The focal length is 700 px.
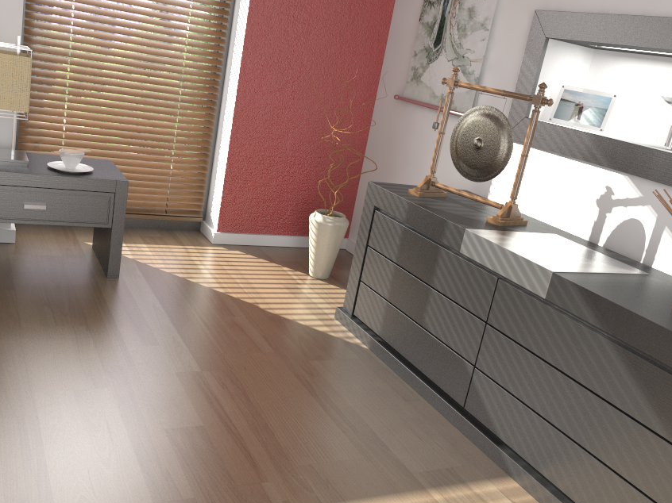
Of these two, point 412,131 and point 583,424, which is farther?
point 412,131

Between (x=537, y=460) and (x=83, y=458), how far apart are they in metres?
1.22

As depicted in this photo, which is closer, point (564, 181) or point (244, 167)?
point (564, 181)

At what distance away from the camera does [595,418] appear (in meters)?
1.82

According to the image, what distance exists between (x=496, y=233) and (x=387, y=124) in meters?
1.60

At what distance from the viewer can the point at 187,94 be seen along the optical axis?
357 centimetres

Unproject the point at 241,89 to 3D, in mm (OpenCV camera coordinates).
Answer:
(-474, -810, 3512)

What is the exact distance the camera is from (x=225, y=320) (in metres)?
2.76

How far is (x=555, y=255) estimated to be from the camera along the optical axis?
215cm

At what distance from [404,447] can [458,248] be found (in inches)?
26.1

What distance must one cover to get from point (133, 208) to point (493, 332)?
2.19 metres

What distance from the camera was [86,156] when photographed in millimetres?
3467

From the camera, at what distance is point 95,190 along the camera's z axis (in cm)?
281

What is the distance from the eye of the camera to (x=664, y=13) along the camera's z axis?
2.32m

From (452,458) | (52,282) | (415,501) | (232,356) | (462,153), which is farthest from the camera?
(52,282)

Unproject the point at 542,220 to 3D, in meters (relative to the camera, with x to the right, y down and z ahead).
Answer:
(0.80, -0.12, 2.76)

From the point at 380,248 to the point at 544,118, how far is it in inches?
34.3

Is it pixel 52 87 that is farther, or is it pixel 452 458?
pixel 52 87

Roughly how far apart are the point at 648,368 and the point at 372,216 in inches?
52.6

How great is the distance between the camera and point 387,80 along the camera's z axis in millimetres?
3777

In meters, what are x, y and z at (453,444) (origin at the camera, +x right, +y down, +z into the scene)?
(0.36, 0.59, 2.16)

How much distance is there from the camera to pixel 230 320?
276 centimetres

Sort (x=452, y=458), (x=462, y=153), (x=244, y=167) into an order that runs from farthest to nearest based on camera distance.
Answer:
(x=244, y=167), (x=462, y=153), (x=452, y=458)
